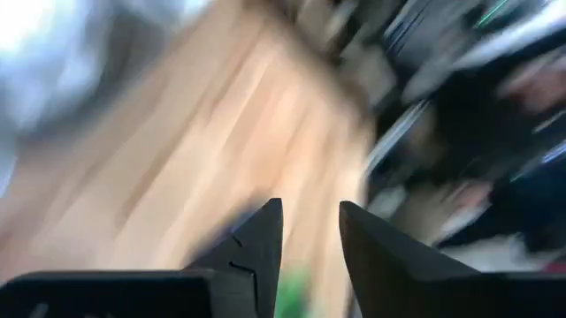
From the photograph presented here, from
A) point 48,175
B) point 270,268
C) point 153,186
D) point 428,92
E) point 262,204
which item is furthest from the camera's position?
point 428,92

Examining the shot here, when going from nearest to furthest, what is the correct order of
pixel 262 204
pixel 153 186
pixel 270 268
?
pixel 270 268 < pixel 153 186 < pixel 262 204

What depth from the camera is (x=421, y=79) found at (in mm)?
597

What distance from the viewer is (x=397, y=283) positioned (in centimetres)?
6.3

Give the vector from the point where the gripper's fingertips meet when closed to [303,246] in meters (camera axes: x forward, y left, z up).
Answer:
(0.280, -0.015, -0.097)

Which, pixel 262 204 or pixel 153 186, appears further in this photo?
pixel 262 204

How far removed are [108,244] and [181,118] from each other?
149 millimetres

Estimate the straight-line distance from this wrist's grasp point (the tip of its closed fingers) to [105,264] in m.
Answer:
0.21

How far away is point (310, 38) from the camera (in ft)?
1.85

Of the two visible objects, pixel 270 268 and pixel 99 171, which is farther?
pixel 99 171

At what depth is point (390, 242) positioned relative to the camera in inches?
2.81

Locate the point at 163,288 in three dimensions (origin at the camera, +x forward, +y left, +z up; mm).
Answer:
(35, 15, -16)

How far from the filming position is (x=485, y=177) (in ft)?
2.26

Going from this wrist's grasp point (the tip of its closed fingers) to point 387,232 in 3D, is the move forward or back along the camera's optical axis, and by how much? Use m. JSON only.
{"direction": "back", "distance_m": 0.033}

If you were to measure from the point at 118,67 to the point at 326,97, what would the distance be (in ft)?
1.24

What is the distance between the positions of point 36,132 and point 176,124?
12.2cm

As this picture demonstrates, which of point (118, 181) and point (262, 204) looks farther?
point (262, 204)

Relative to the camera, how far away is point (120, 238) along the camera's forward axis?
9.60 inches

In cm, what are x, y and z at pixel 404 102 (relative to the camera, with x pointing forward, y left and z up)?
(59.5, -24.8, 12.5)

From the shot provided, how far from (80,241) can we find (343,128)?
0.46m

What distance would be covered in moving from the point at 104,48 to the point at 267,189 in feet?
0.77

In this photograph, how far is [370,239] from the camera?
76 mm

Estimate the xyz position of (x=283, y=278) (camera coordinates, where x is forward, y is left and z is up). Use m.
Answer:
(0.348, 0.003, -0.142)

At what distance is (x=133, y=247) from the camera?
24.8cm

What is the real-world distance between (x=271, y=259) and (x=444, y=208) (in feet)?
2.48

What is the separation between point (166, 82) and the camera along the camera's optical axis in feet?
1.06

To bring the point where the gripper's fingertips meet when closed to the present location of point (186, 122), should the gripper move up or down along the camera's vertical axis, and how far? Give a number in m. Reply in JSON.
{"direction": "up", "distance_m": 0.064}
